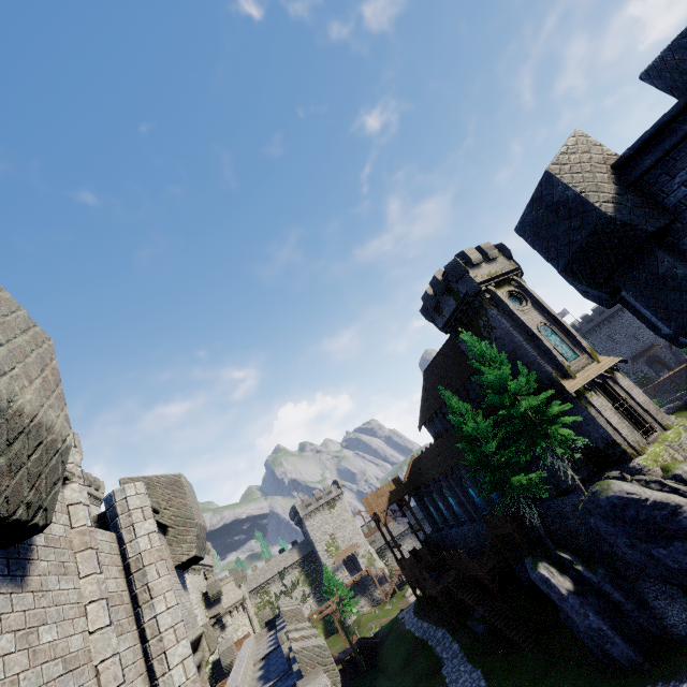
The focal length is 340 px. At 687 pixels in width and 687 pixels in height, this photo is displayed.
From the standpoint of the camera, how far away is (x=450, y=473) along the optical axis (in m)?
38.0

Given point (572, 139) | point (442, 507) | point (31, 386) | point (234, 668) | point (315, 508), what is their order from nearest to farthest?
point (31, 386), point (572, 139), point (234, 668), point (442, 507), point (315, 508)

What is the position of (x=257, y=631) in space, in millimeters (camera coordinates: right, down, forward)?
(-10526, 35110, 41844)

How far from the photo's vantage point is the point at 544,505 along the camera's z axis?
27328 mm

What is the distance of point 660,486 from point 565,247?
23704mm

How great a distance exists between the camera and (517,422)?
21.9 m

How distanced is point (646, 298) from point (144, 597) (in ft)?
30.5

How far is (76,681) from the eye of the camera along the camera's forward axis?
8.93 feet

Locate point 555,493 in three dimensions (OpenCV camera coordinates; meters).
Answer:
(16.35, 11.55, 26.48)

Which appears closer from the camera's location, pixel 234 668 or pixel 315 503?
pixel 234 668

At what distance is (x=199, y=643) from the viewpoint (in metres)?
6.77

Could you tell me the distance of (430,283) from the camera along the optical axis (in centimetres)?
3328

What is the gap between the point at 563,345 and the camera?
93.7ft

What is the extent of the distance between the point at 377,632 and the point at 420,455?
83.1ft

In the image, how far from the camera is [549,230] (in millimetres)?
6012

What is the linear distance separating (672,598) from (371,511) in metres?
30.2

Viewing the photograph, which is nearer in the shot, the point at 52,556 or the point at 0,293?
the point at 0,293

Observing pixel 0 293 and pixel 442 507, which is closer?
pixel 0 293

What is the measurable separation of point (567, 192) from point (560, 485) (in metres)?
27.4

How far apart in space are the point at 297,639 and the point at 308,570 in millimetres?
61582

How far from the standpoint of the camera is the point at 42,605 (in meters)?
2.67

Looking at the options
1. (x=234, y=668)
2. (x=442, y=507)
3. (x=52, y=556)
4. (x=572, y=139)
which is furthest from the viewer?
(x=442, y=507)

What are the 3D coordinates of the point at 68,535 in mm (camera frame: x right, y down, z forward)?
(-2755, 1917, 3438)
